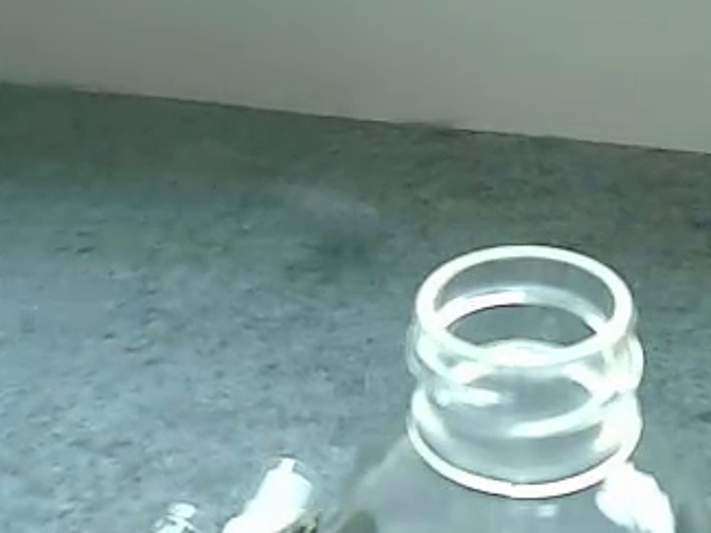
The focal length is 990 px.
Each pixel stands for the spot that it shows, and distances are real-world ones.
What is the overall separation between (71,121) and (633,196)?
0.334 metres

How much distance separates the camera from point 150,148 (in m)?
0.556

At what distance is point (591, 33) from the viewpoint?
461mm

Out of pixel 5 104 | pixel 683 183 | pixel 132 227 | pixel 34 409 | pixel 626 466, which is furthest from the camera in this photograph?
pixel 5 104

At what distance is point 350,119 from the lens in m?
0.551

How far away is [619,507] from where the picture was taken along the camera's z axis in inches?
3.91

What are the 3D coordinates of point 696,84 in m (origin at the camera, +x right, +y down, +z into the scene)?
(0.156, -0.085, 0.446)

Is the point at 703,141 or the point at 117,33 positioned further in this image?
the point at 117,33

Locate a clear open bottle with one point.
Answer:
(521,463)

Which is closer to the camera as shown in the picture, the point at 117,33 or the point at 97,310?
the point at 97,310

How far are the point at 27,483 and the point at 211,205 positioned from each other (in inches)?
7.29

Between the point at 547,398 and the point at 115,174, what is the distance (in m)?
0.462

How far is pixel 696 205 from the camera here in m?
0.415

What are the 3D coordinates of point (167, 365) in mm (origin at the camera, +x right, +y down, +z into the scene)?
(-68, 37, 378)

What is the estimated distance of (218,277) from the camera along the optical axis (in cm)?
42.6

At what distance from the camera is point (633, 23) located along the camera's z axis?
44.8 centimetres

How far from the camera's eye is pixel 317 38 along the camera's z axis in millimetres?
543

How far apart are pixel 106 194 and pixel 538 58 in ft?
0.723
